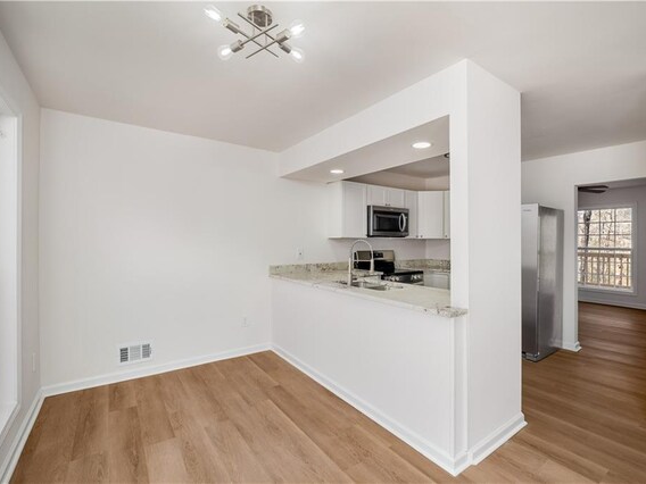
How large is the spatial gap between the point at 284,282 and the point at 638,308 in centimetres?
682

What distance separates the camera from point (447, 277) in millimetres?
4922

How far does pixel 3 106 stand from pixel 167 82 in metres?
0.91

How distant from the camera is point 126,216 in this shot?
10.7 ft

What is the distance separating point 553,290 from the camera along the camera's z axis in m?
3.86

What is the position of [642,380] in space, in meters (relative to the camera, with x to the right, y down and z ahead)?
(3.03, 1.31, 3.03)

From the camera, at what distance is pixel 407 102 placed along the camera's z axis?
92.3 inches

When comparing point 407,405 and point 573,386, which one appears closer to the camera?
point 407,405

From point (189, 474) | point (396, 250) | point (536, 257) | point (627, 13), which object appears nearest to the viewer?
point (627, 13)

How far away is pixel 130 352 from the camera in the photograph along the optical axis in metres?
3.29

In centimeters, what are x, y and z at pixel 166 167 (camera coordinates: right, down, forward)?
(-157, -75, 345)

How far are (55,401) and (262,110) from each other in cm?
295

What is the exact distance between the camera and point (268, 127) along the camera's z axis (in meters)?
3.25

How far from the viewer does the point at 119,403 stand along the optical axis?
2.81m

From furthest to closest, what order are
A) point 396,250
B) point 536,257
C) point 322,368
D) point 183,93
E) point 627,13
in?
point 396,250 → point 536,257 → point 322,368 → point 183,93 → point 627,13

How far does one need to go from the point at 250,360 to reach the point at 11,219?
2401 millimetres

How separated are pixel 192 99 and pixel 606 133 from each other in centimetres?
389

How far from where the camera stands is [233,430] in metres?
2.39

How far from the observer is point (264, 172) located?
159 inches

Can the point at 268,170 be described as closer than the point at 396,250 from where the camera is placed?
Yes

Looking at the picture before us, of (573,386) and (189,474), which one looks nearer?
(189,474)

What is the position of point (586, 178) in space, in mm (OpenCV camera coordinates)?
(3164, -757, 3870)

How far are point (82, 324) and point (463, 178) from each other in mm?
3388
